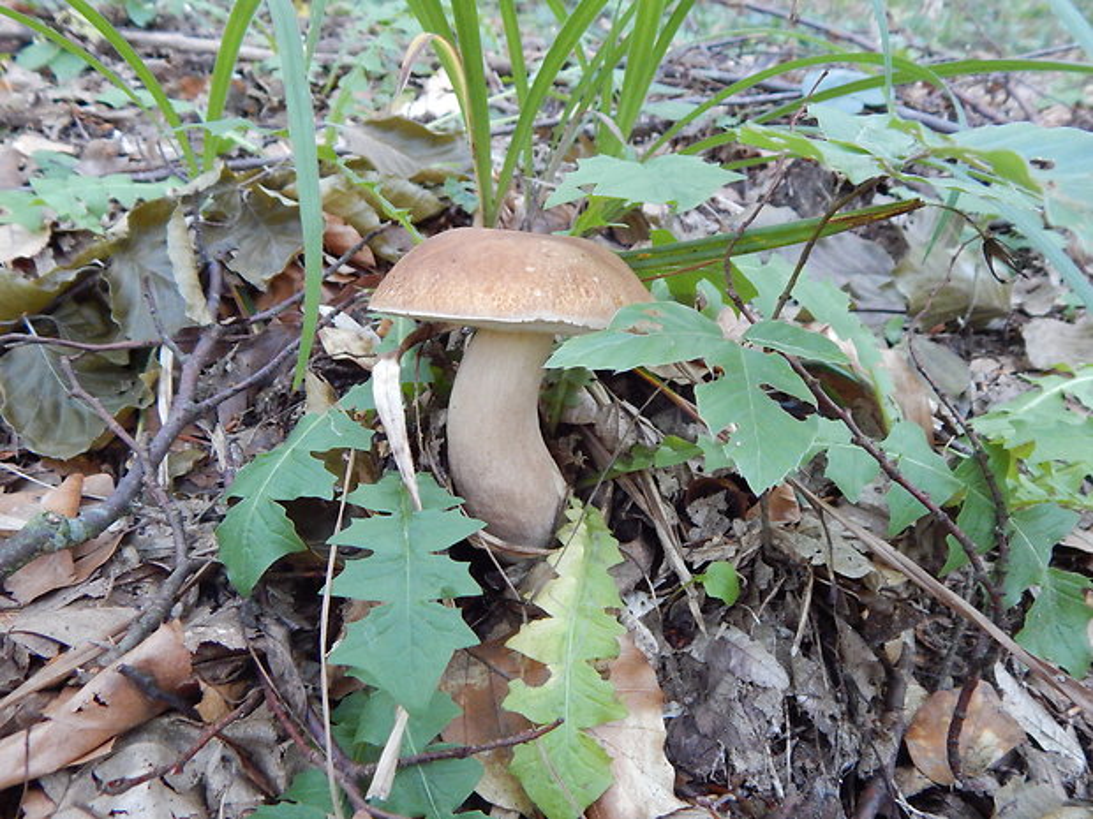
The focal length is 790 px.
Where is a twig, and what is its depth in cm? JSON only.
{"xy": [877, 455], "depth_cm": 26.2}
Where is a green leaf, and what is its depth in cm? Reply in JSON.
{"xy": [404, 592], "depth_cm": 23.6}
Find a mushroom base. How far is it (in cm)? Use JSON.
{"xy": [505, 437], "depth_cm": 30.8}
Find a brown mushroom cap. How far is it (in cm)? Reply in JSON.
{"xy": [510, 280], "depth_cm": 25.5}
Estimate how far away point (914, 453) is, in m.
0.296
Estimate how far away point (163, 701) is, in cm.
24.8
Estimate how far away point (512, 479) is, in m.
0.309
